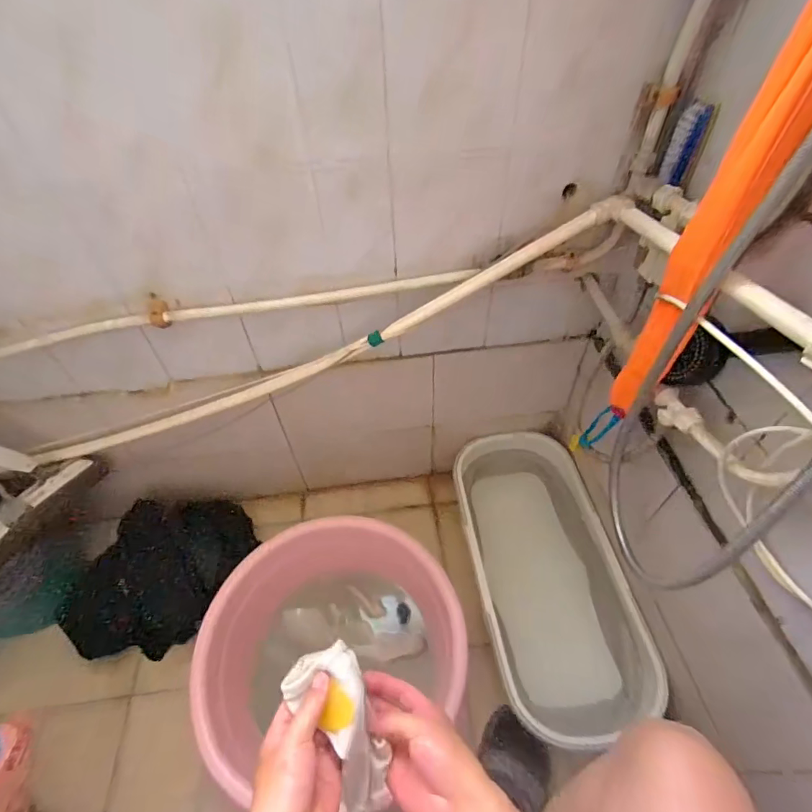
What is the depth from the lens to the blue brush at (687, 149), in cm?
50.9
